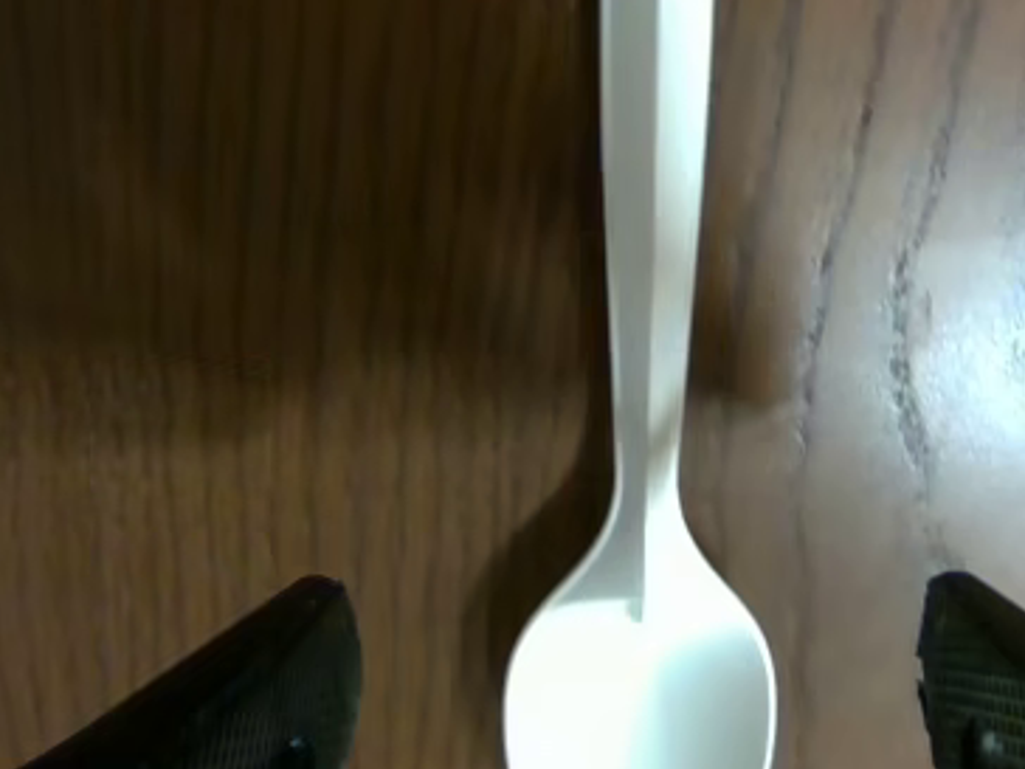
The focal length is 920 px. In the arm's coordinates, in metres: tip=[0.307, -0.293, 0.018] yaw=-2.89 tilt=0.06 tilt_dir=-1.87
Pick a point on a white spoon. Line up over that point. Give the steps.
White spoon: pixel (640, 680)
Spot straight below the gripper: (616, 519)
Gap right in the picture ≈ 0.003 m
Gap up in the picture ≈ -0.025 m
Picture right, in the arm's axes = (cos(yaw), sin(yaw)) = (cos(-2.89), sin(-2.89)) = (-0.969, -0.249)
Picture up, in the arm's axes = (-sin(yaw), cos(yaw)) = (0.249, -0.969)
Move = gap right × picture right + gap up × picture up = 0.003 × (-0.969, -0.249) + (-0.025) × (0.249, -0.969) = (-0.009, 0.023) m
Target = tip + move = (0.307, -0.293) + (-0.009, 0.023) = (0.298, -0.270) m
Length of the move = √((-0.009)² + 0.023²) = 0.025 m
Already lined up (within 0.02 m)? 0.025 ≥ 0.02, so no
